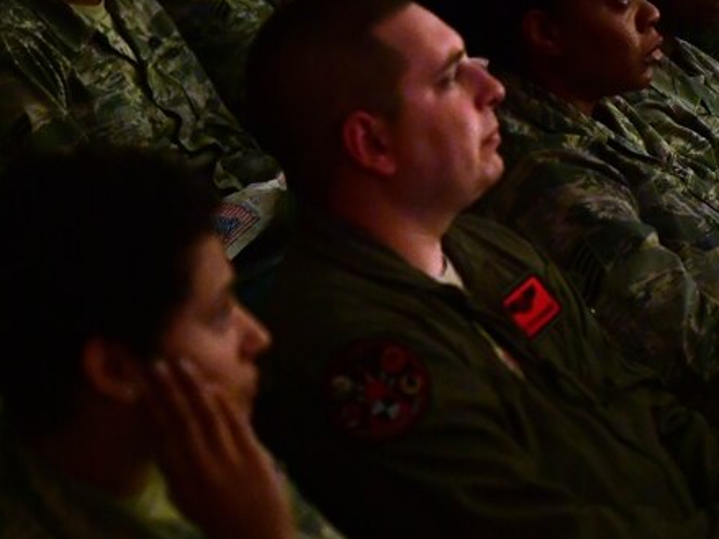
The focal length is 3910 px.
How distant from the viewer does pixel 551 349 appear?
3754mm

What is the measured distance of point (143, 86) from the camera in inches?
241

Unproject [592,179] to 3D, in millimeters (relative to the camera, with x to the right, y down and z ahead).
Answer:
(262, -102, 4408)

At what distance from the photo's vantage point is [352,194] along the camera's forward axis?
3.60 m

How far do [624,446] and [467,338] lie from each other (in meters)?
0.27

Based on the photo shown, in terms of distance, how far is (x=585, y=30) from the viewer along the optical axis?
4.63m

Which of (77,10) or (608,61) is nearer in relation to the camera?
(608,61)

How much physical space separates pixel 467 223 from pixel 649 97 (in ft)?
4.22

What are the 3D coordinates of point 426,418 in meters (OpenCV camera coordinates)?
(0.06, 0.12, 3.27)

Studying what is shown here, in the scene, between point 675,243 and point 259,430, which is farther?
point 675,243

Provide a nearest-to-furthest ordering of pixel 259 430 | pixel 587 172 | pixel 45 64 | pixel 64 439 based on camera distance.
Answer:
pixel 64 439
pixel 259 430
pixel 587 172
pixel 45 64

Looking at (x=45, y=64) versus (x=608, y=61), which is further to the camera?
(x=45, y=64)

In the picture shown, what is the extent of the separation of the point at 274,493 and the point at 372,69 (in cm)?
100

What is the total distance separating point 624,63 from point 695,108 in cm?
66

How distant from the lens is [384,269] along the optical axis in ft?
11.5

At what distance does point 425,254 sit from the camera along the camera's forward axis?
3631 mm

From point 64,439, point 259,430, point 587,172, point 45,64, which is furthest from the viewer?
point 45,64

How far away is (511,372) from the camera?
11.8ft

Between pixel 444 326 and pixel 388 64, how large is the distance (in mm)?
271

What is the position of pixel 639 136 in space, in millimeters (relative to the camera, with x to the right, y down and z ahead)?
(357, -169, 4983)

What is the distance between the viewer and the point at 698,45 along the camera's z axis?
612 centimetres

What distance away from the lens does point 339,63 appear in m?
3.63

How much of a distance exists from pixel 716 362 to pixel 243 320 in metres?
1.44
